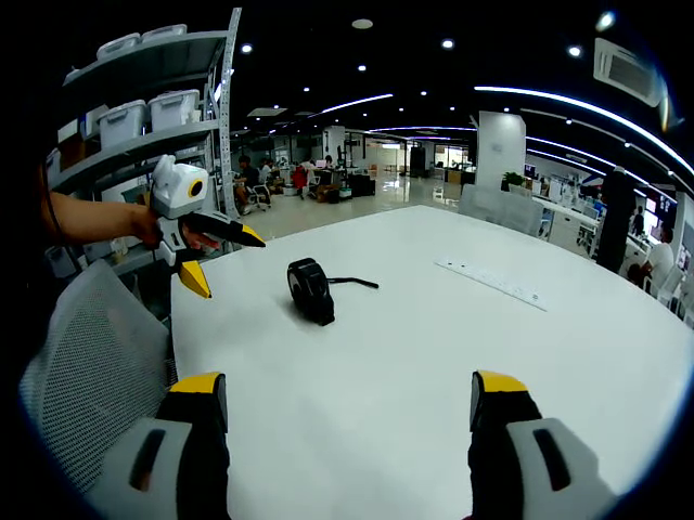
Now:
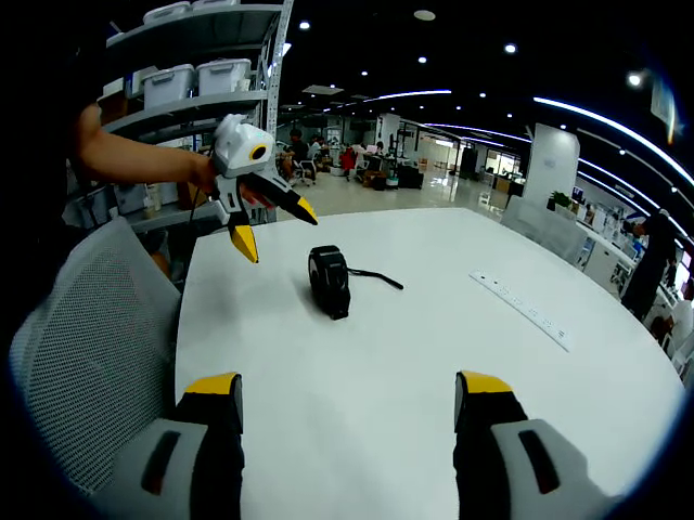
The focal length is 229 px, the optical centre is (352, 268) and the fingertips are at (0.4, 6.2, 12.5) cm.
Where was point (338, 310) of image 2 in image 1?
[324, 316]
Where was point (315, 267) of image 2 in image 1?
[295, 280]
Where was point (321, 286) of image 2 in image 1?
[304, 297]
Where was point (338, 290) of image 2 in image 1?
[321, 298]
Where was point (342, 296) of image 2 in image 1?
[325, 303]
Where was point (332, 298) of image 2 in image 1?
[316, 306]
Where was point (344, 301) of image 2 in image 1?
[328, 307]
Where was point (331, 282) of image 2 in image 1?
[314, 291]
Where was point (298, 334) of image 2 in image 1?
[287, 344]
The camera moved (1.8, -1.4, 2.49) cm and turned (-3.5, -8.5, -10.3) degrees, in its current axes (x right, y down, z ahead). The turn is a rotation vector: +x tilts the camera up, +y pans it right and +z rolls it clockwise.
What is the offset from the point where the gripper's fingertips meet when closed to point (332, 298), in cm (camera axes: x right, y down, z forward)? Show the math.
Same point in image 1: (316, 306)
Lens distortion: too large to triangulate
Depth ≈ 33.4 cm
Right of the camera = (x − centre x) × depth / focal length = (332 − 352) × 33.4 / 229 = -2.9 cm
Down from the camera = (y − centre y) × depth / focal length = (298 − 268) × 33.4 / 229 = 4.4 cm
Offset = (right, down, depth) − fingertips = (-2.9, 4.4, 33.4) − (0.4, 6.2, 12.5) = (-3.3, -1.8, 20.9) cm
Is that point where the fingertips would close? no
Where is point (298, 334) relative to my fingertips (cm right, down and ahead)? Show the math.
Same point in image 1: (287, 344)
Lens distortion: too large to triangulate
Depth ≈ 30.5 cm
Right of the camera ≈ -7.4 cm
Down from the camera ≈ 9.2 cm
Offset = (right, down, depth) − fingertips = (-7.4, 9.2, 30.5) − (0.4, 6.2, 12.5) = (-7.8, 3.0, 18.0) cm
Is that point where the fingertips would close? no
